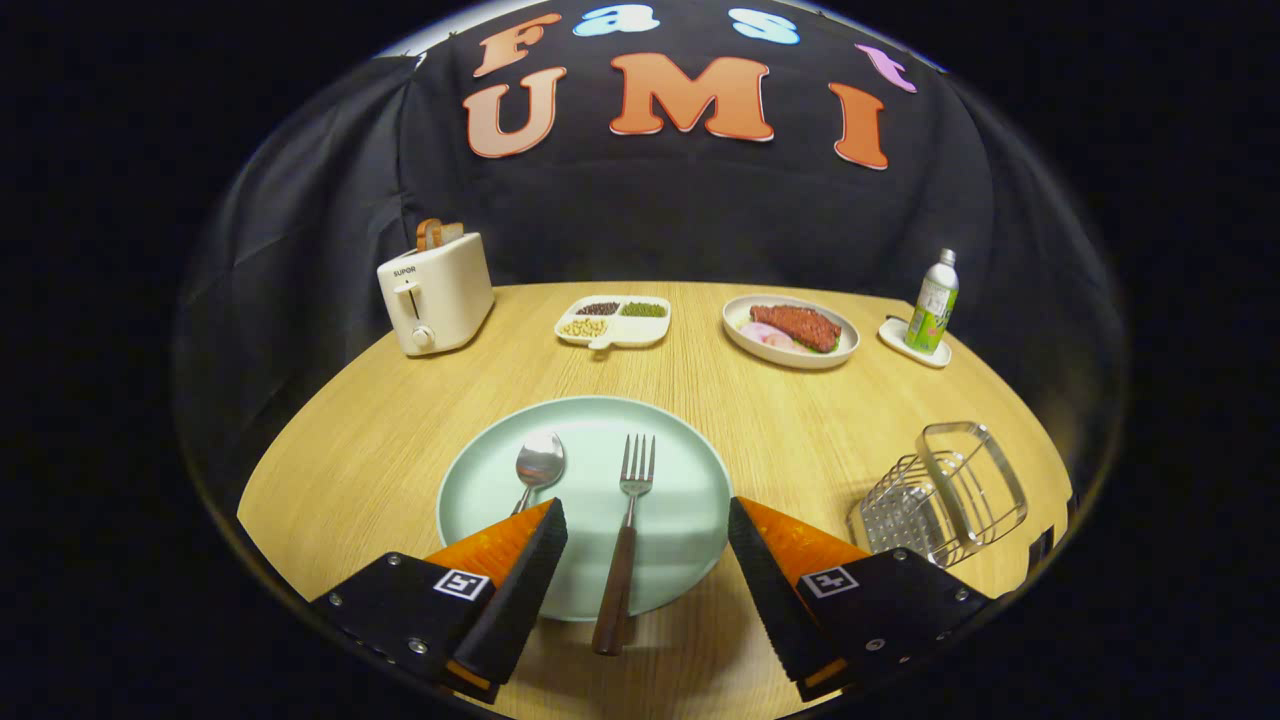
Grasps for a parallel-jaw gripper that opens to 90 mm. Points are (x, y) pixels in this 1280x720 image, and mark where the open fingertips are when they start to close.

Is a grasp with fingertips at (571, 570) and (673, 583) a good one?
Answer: Yes

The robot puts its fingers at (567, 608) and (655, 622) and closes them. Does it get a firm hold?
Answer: No

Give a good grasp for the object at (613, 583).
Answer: [[595, 562], [652, 567]]

